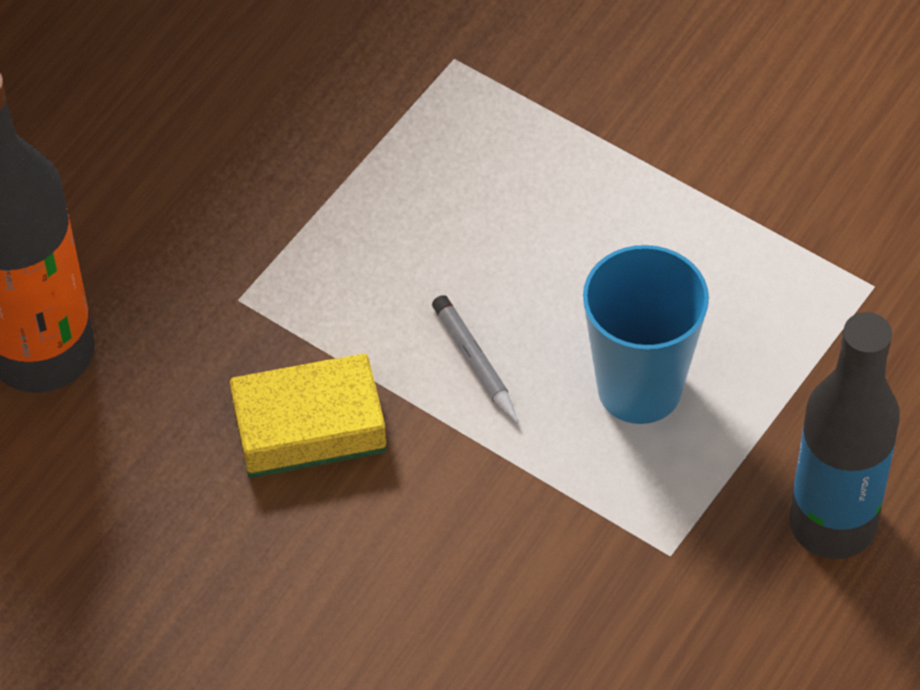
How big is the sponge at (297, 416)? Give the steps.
Physical size ≈ 9.8 cm
Endpoints: (238, 428), (379, 401)
Apparent size = sqrt((379 - 238)^2 + (428 - 401)^2) = 144 px
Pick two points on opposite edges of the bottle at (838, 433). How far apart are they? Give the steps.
Physical size ≈ 5.9 cm
Endpoints: (803, 426), (894, 444)
Apparent size = sqrt((894 - 803)^2 + (444 - 426)^2) = 93 px
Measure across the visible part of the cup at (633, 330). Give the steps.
Physical size ≈ 7.8 cm
Endpoints: (585, 316), (695, 349)
Apparent size = sqrt((695 - 585)^2 + (349 - 316)^2) = 115 px
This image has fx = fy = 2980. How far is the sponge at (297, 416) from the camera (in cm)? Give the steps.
Distance from the camera = focal length * physical size / apparent size = 2980 * 9.8 / 144 = 202.8 cm
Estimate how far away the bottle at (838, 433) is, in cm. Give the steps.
Distance from the camera = focal length * physical size / apparent size = 2980 * 5.9 / 93 = 189.1 cm
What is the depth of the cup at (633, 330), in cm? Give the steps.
Distance from the camera = focal length * physical size / apparent size = 2980 * 7.8 / 115 = 202.1 cm
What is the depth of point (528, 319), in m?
2.126
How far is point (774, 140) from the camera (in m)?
2.212
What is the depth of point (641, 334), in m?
2.088
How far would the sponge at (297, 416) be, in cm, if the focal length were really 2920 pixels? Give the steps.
Distance from the camera = focal length * physical size / apparent size = 2920 * 9.8 / 144 = 198.7 cm
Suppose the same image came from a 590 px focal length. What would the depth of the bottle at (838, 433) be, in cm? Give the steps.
Distance from the camera = focal length * physical size / apparent size = 590 * 5.9 / 93 = 37.4 cm
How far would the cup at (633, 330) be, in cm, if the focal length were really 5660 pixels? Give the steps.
Distance from the camera = focal length * physical size / apparent size = 5660 * 7.8 / 115 = 383.9 cm
